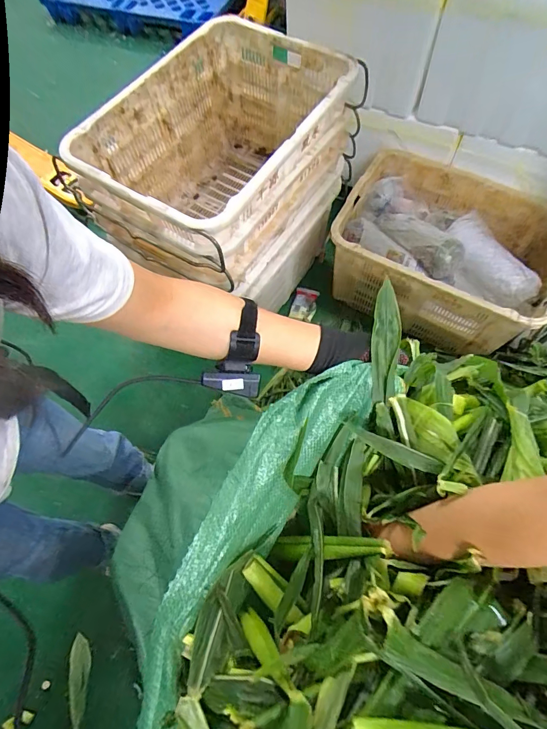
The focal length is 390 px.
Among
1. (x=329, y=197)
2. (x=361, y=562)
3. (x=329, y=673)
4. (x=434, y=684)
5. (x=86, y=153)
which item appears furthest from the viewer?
(x=329, y=197)

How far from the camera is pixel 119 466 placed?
101.1 centimetres

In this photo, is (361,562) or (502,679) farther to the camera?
(361,562)

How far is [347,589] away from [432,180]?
1355 millimetres

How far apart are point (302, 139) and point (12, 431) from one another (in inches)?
35.65

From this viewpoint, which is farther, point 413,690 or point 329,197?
point 329,197

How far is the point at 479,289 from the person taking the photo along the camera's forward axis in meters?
1.18

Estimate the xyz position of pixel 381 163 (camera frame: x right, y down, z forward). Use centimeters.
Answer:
(40.3, -75.4, 144.6)

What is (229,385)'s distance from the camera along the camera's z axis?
456 mm

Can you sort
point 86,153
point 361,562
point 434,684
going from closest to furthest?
point 434,684 < point 361,562 < point 86,153

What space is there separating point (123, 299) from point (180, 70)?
1174mm

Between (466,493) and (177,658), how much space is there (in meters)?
0.33

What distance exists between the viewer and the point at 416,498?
0.42 meters

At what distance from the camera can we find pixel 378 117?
1.34 metres

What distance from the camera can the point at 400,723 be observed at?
0.29 m

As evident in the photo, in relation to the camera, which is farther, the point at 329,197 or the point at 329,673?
the point at 329,197

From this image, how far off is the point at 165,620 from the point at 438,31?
125.4cm

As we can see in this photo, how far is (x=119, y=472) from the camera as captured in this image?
1.02 metres

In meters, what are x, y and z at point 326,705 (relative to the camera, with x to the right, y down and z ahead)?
(0.043, 0.275, 0.312)

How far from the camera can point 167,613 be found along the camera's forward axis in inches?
15.19

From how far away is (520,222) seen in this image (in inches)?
48.51

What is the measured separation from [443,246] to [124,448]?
107.4cm

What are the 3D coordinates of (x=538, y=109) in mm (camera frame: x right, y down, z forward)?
(716, -690, 1045)
